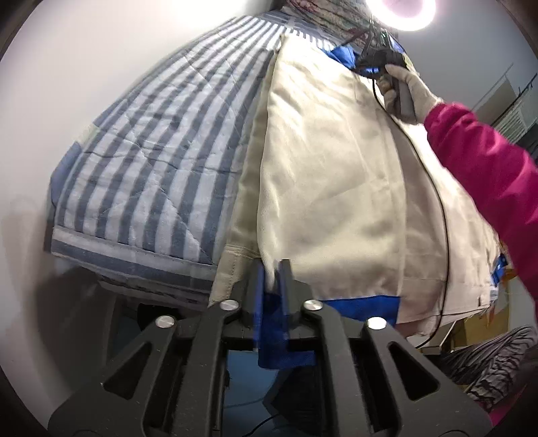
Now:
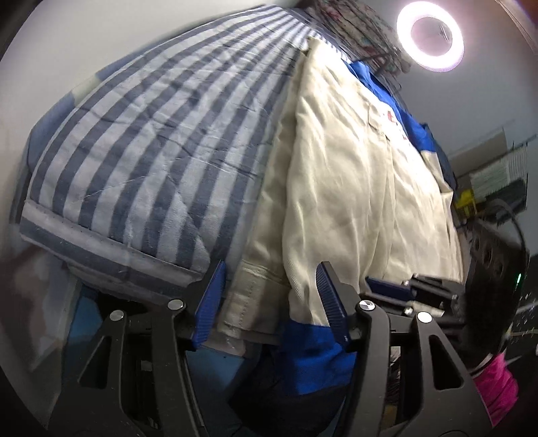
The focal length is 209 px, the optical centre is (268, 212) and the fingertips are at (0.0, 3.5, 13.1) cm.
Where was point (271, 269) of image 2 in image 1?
[251, 248]
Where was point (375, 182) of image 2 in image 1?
[370, 151]
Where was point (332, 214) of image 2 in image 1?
[317, 188]
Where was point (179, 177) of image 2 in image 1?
[168, 187]
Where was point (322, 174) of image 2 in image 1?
[302, 155]
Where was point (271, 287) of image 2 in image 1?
[252, 264]
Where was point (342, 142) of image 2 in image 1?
[323, 123]
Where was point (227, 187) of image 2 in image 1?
[209, 187]
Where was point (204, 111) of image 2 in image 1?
[185, 130]
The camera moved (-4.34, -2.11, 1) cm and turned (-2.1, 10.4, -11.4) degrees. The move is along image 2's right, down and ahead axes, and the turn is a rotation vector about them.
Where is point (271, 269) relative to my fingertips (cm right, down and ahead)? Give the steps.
Same point in image 1: (251, 248)
Lens distortion: small
Without the rotation = (251, 248) rotated by (2.1, -10.4, 11.4) degrees = (206, 233)
Disparity in x = 206 - 271 = -65 px
Pixels from centre = 206 - 268 = -62 px
Depth = (focal length * move right - pixels from centre * move ahead) / disparity = (209 * (-4.34) - (-62) * 1) / (-65) = (-907.06 - (-62)) / (-65) = -845.06 / (-65) = 13.0 cm
Right of the camera ≈ 0.2 cm
Down from the camera ≈ 3.7 cm
From the fingertips = (right, down, depth) - fingertips = (0.2, 3.7, 13.0) - (0.0, 3.5, 13.1) = (0.2, 0.2, -0.1) cm
Is that point where the fingertips would close? yes
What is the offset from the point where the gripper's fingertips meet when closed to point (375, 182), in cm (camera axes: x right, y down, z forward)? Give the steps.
Same point in image 1: (370, 151)
Lens distortion: significant, but it mostly cancels in the depth
Without the rotation = (370, 151) rotated by (2.1, -10.4, 11.4) degrees = (337, 164)
Disparity in x = 337 - 375 = -38 px
Pixels from centre = 337 - 268 = 69 px
Depth = (focal length * move right - pixels from centre * move ahead) / disparity = (209 * (-4.34) - 69 * 1) / (-38) = (-907.06 - 69) / (-38) = -976.06 / (-38) = 25.7 cm
Right of the camera ≈ 14.8 cm
Down from the camera ≈ -4.1 cm
From the fingertips = (right, down, depth) - fingertips = (14.8, -4.1, 25.7) - (0.0, 3.5, 13.1) = (14.8, -7.6, 12.6) cm
Is that point where the fingertips would close? no
